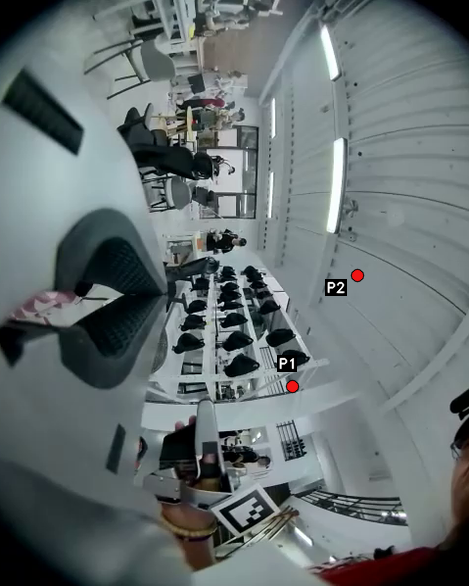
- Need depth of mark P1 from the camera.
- ~1.39 m.
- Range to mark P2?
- ~1.58 m.
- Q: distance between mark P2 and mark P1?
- ~1.60 m.
